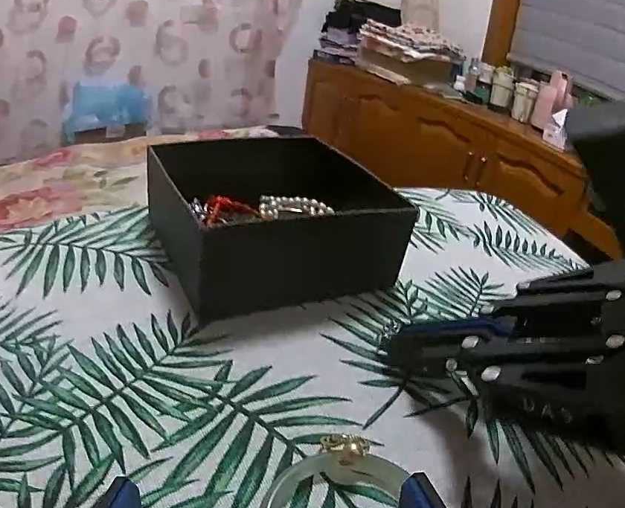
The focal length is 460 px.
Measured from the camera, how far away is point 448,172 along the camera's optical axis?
5.207ft

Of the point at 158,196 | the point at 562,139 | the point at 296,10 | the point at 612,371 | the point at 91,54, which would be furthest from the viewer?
the point at 296,10

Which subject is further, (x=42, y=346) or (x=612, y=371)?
(x=42, y=346)

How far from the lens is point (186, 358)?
0.21 metres

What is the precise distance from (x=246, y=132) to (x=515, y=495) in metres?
1.47

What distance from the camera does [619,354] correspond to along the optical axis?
12.8 cm

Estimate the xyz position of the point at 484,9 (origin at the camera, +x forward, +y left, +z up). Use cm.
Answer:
(175.8, -77.0, 114.6)

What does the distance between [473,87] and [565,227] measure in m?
0.84

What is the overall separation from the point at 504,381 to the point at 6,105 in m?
2.10

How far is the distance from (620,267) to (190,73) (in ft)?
6.85

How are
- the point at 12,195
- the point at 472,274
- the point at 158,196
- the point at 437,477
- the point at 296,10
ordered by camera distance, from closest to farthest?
1. the point at 437,477
2. the point at 158,196
3. the point at 472,274
4. the point at 12,195
5. the point at 296,10

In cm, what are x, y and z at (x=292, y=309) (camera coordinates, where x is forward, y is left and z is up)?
(25.2, 1.1, -3.1)

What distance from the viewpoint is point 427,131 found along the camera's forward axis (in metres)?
1.65

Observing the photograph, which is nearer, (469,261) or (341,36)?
(469,261)

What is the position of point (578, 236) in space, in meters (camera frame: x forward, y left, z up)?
(1.196, -0.781, 0.096)

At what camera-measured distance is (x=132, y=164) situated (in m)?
1.21

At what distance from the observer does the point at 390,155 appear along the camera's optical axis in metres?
1.84

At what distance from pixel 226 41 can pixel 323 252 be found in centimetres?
202.7

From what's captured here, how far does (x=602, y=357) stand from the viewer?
0.436 ft

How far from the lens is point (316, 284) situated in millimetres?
253

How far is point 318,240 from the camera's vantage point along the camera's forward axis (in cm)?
23.6

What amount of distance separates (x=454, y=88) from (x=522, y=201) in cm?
65.8

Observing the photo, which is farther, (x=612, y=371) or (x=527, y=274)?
(x=527, y=274)
